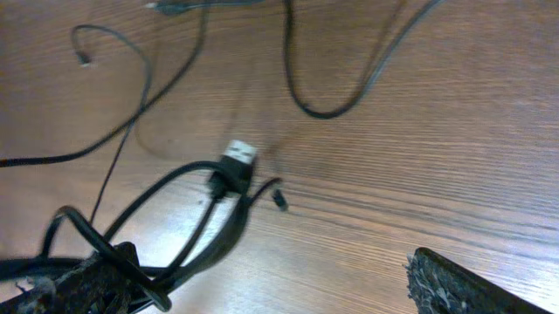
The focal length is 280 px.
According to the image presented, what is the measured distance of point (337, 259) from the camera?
0.794 feet

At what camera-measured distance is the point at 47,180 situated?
1.683 ft

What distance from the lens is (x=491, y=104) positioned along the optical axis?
168 millimetres

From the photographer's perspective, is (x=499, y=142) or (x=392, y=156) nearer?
(x=499, y=142)

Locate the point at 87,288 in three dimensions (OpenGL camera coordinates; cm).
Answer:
(-4.7, -3.3, -7.0)

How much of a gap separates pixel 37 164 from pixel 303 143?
0.552m

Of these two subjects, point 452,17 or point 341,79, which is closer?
point 452,17

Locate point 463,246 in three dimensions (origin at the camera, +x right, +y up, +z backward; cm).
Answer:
(12.6, -6.1, -19.1)

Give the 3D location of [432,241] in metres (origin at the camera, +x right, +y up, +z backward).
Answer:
(0.111, -0.060, -0.200)

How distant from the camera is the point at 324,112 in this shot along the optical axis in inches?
8.76

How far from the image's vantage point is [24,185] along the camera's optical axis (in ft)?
1.884

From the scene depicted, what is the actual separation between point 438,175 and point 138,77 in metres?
0.320

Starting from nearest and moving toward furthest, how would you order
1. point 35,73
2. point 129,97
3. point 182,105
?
point 182,105
point 129,97
point 35,73

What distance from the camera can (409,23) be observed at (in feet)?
0.596

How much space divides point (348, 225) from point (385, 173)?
54 mm

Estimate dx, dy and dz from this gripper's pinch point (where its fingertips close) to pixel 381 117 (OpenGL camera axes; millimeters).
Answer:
(74, 63, -107)

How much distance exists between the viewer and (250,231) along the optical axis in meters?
0.286

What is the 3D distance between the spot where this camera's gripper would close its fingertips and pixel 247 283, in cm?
23.3

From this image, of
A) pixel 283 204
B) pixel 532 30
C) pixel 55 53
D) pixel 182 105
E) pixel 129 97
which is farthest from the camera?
pixel 55 53

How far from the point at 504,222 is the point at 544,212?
0.066ft

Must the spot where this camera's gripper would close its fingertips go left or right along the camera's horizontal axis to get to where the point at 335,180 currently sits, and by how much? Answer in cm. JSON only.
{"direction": "right", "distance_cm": 4.8}

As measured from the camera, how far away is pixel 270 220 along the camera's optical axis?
0.270 m

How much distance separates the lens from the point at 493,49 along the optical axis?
16.3cm

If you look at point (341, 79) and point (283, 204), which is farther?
point (283, 204)

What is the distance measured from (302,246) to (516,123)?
18.0 cm

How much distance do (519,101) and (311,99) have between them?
0.427 ft

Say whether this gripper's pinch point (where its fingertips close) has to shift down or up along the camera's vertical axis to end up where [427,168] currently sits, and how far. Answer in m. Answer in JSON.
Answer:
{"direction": "up", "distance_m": 0.026}
